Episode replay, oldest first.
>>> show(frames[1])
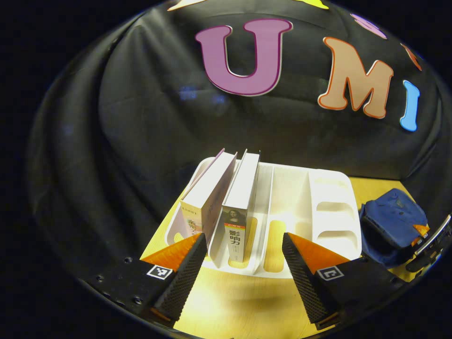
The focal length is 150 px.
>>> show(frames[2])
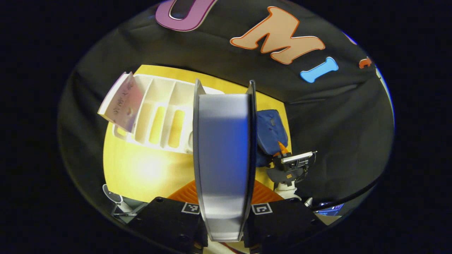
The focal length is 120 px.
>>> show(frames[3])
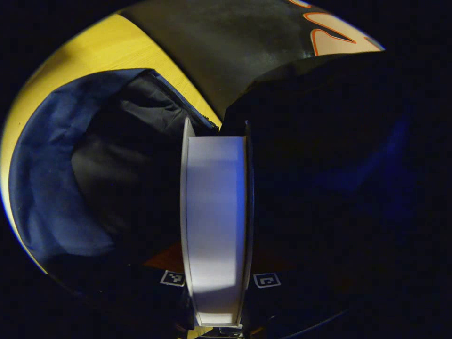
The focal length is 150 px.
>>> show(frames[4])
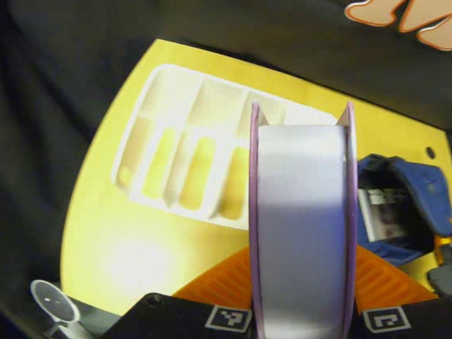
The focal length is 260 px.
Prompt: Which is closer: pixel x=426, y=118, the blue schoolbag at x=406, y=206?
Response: the blue schoolbag at x=406, y=206

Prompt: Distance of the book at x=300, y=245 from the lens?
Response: 90 mm

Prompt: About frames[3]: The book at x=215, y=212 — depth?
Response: 63 mm

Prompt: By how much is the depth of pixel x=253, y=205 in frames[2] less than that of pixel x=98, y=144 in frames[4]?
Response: 451 mm

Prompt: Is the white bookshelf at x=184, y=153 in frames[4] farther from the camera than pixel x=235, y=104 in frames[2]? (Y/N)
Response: Y

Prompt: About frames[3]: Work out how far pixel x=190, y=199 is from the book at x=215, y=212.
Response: 13 mm

